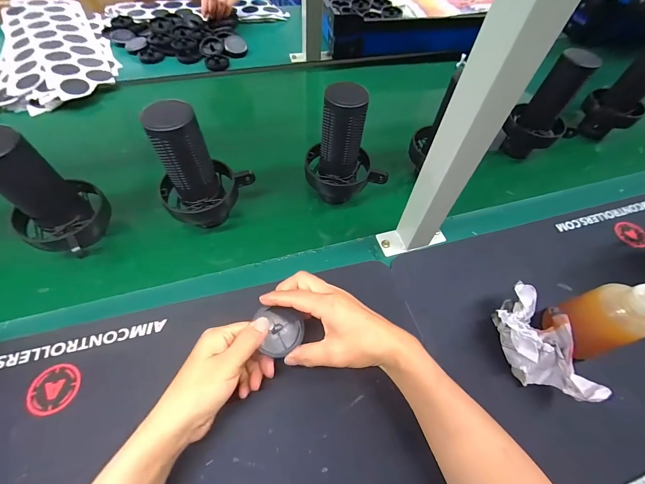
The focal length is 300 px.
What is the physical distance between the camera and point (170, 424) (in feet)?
0.78

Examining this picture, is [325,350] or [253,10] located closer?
[325,350]

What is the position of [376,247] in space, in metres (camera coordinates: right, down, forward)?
(0.079, 0.007, 0.428)

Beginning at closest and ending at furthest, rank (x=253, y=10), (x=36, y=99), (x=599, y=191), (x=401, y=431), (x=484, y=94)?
(x=484, y=94) → (x=401, y=431) → (x=599, y=191) → (x=36, y=99) → (x=253, y=10)

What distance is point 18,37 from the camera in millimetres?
648

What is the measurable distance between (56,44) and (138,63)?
0.15 meters

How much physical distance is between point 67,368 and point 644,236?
765 millimetres

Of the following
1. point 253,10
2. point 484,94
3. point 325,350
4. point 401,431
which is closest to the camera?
point 484,94

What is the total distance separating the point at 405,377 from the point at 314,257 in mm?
196

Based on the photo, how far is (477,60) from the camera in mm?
224

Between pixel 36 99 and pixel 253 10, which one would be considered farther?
pixel 253 10

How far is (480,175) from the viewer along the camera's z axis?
61.2 centimetres

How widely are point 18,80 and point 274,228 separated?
561mm

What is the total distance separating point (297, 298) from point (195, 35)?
28.21 inches

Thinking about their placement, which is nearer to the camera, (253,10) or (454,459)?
(454,459)

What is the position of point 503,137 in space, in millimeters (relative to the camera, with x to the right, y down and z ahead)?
(337, -195, 543)

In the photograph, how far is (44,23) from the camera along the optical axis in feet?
2.20

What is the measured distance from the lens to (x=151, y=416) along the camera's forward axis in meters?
0.24

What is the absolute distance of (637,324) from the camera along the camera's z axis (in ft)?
0.90

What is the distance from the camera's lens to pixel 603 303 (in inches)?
11.43

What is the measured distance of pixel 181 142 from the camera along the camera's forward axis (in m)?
0.32

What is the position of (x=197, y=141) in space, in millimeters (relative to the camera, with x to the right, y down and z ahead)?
(-142, -114, 340)

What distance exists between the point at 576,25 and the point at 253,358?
1.04 m
